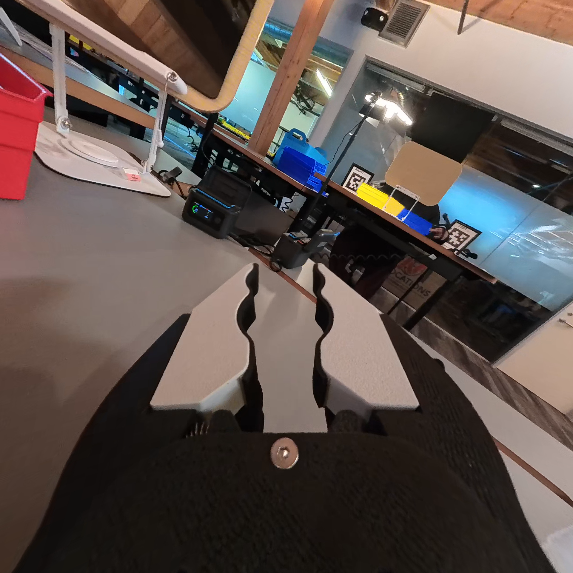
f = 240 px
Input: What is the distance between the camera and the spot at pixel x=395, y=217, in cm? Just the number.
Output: 147.8
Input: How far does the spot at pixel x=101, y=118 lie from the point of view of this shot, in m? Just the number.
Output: 0.647
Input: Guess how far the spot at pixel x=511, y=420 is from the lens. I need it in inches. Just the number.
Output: 14.9
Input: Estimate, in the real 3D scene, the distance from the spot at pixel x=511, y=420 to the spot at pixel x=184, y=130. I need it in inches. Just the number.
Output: 227.5
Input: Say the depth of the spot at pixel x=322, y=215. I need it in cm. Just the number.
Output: 195.5
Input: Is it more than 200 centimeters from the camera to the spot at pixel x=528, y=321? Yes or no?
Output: Yes
